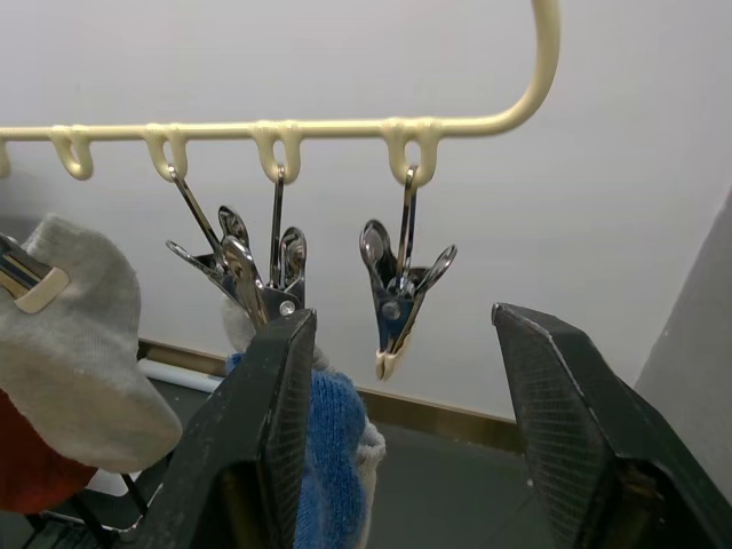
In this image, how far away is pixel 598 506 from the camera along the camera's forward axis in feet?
0.21

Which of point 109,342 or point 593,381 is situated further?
point 109,342

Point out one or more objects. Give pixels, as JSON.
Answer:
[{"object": "empty silver clip", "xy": [395, 303]}]

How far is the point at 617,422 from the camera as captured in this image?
2.49 inches

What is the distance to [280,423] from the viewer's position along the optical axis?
0.224 ft

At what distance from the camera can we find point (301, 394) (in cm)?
8.4

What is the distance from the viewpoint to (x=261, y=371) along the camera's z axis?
7.3cm

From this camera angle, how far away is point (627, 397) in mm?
68

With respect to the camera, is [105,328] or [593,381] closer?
[593,381]

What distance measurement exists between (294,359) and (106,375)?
0.737 ft

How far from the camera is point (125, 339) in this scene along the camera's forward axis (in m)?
0.27

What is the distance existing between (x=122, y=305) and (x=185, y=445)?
23.3 centimetres

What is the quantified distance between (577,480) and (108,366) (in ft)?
0.86

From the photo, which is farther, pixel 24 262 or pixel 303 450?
pixel 24 262

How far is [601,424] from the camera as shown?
6.3 cm

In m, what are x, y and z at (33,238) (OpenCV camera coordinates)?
(-0.162, -0.016, 0.213)

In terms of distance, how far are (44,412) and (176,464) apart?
25.9 cm

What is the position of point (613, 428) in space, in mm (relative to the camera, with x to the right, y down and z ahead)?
(35, 22, 62)
